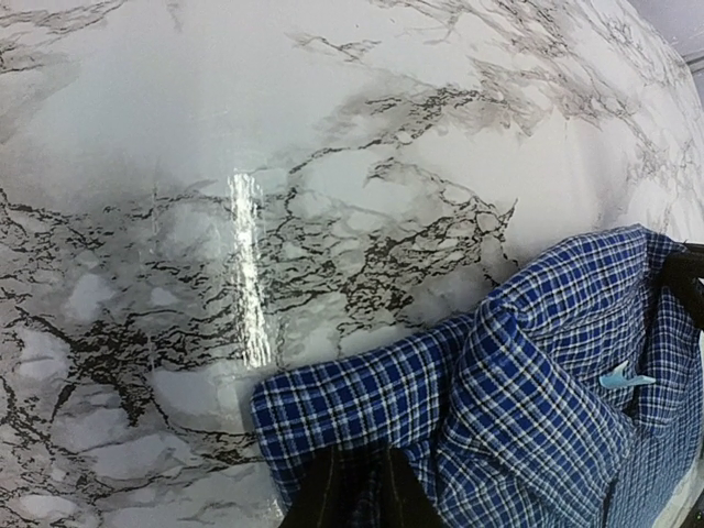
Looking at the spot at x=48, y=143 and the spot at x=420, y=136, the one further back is the spot at x=420, y=136.
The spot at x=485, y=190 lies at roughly 0.146 m from the camera.
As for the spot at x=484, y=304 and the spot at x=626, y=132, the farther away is the spot at x=626, y=132.
